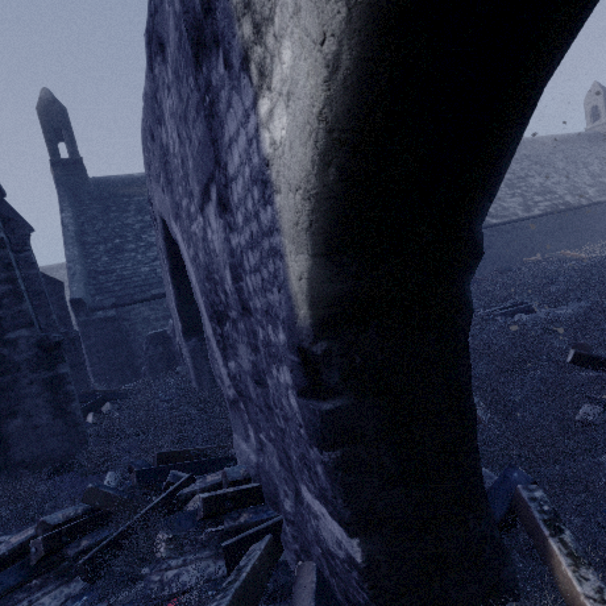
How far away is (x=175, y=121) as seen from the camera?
3302 mm

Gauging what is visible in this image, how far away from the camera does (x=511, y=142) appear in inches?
63.2

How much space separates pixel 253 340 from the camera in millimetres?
2803

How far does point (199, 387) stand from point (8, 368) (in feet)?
11.3

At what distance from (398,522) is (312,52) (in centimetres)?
184

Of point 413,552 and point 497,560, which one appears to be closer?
point 413,552

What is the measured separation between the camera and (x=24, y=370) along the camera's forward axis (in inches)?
263

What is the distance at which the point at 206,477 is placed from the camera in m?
4.41

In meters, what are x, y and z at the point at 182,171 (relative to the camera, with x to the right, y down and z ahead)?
(-0.99, -1.06, 3.55)

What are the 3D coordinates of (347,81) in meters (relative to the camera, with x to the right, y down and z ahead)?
(0.12, -0.59, 1.17)

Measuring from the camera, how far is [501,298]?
487 inches

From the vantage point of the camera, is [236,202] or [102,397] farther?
[102,397]

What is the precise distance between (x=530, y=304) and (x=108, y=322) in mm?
13136

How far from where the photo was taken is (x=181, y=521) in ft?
12.7

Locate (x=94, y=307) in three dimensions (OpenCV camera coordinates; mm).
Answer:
(-7082, 204, 14433)

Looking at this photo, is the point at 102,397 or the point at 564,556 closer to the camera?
the point at 564,556

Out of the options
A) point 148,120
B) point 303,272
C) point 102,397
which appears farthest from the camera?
point 102,397

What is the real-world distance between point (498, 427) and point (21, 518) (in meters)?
5.73

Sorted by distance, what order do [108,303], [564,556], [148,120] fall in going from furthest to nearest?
[108,303]
[148,120]
[564,556]

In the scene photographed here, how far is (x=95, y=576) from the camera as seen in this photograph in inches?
135

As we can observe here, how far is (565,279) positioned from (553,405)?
12591 millimetres

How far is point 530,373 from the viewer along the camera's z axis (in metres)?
6.01

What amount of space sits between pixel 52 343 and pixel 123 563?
4.56 meters
